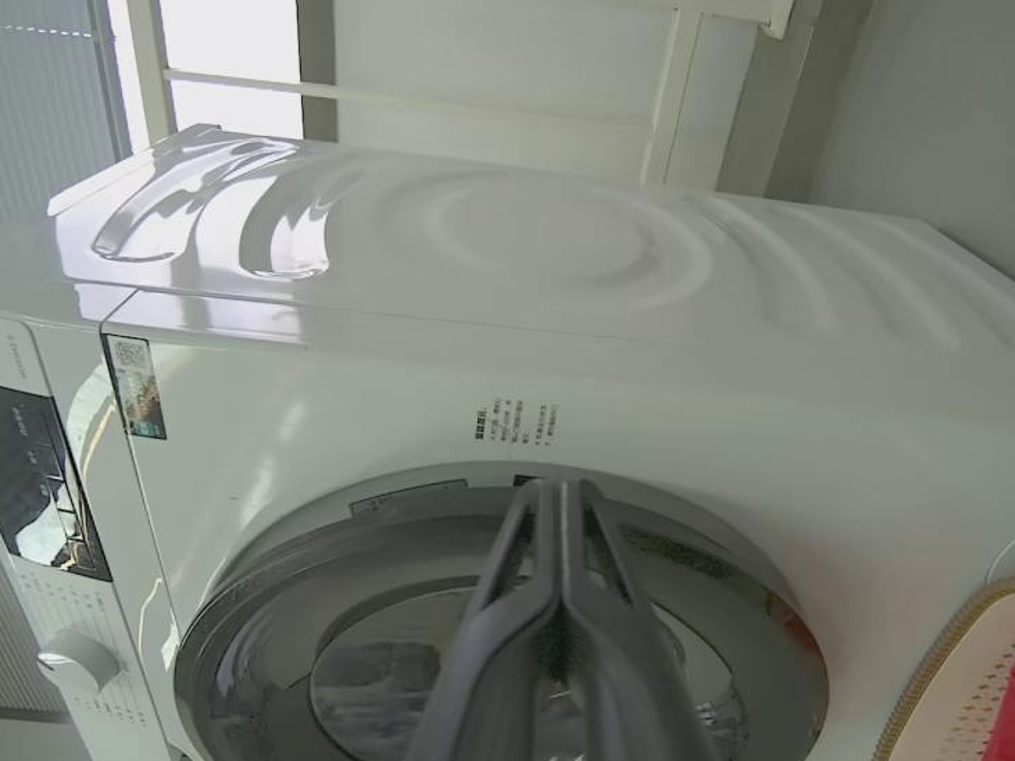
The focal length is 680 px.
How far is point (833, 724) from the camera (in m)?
0.550
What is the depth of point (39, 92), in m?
1.346
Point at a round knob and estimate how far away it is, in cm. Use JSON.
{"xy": [78, 663], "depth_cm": 52.4}
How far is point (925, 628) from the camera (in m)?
0.485
